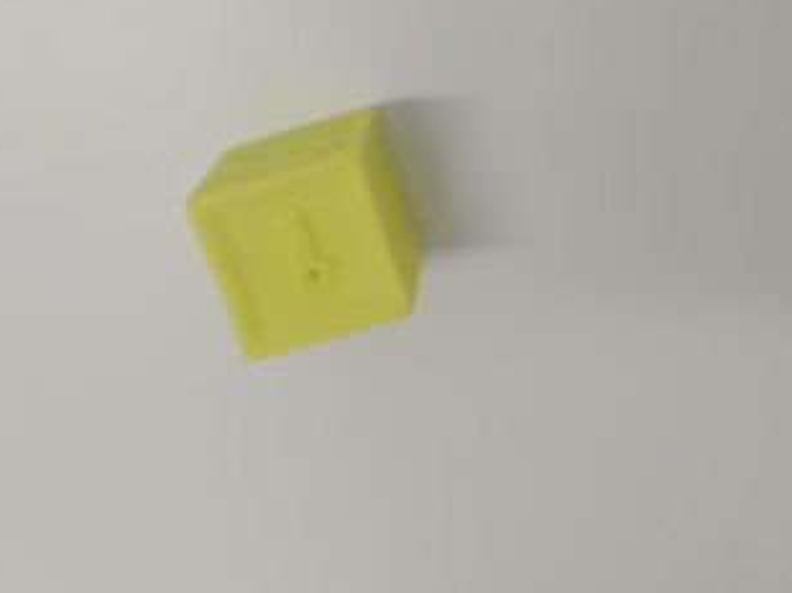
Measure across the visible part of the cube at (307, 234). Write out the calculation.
Actual size ≈ 6.7 cm
Endpoints: (276, 137), (340, 337)
Apparent size = √((340 − 276)² + (337 − 137)²) = 210 px
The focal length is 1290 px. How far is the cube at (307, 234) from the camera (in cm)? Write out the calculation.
Depth = focal length × actual size ÷ apparent size = 1290 × 6.7 ÷ 210 = 41.2 cm
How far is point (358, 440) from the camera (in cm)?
45.2
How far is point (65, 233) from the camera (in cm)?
43.6
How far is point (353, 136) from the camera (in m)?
0.394
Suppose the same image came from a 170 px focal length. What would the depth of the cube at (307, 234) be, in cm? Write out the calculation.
Depth = focal length × actual size ÷ apparent size = 170 × 6.7 ÷ 210 = 5.4 cm
